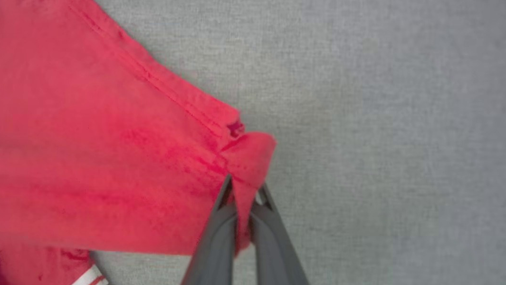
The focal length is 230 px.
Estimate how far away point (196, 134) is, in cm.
17.1
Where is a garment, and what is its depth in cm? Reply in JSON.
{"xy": [90, 148], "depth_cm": 17.8}
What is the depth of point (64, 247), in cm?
18.0
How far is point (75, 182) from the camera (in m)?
0.178
